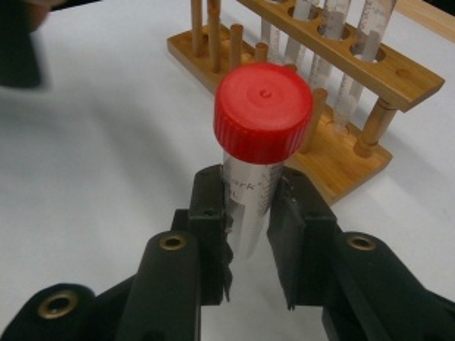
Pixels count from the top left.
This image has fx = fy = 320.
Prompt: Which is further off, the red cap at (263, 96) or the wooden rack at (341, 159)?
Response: the wooden rack

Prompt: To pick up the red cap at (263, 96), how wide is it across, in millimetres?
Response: 17 mm

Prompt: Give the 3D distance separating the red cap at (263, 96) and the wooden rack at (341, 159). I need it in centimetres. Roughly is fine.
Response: 21 cm

